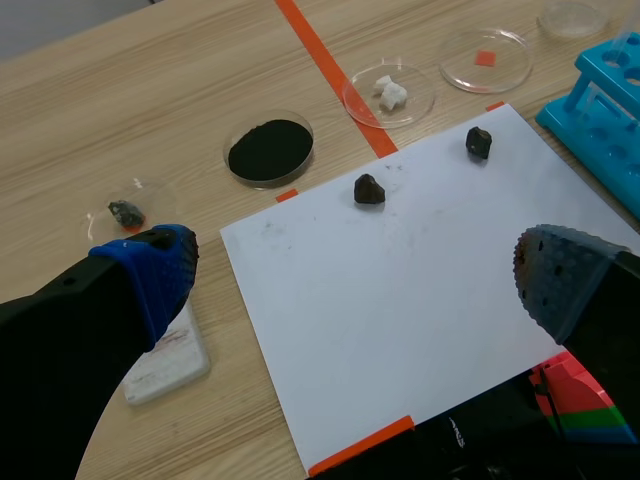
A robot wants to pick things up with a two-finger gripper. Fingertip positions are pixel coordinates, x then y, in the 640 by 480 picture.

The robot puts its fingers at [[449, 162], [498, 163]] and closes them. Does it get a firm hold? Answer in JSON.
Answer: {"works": false, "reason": "slips"}

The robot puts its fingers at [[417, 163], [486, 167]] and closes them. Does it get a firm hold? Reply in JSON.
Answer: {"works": false, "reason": "misses"}

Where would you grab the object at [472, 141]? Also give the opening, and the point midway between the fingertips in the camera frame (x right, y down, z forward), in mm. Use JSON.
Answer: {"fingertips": [[453, 143], [501, 153]], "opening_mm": 43, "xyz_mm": [138, -89, 352]}

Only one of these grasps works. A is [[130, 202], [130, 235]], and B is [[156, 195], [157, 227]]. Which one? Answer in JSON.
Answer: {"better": "A", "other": "misses"}

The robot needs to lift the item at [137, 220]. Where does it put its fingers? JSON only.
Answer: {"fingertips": [[130, 193], [130, 245]]}

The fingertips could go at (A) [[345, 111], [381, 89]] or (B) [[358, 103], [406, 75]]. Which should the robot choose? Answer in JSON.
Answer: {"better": "B", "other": "finger_hits_object"}

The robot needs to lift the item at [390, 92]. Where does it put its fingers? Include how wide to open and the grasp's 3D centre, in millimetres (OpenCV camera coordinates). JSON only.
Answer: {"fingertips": [[370, 108], [405, 85]], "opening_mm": 46, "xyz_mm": [66, -152, 397]}

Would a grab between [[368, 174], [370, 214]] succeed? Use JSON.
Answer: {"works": true}

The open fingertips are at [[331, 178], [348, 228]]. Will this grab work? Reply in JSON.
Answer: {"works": false, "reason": "misses"}

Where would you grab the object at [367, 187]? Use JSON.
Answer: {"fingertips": [[364, 220], [374, 170]]}

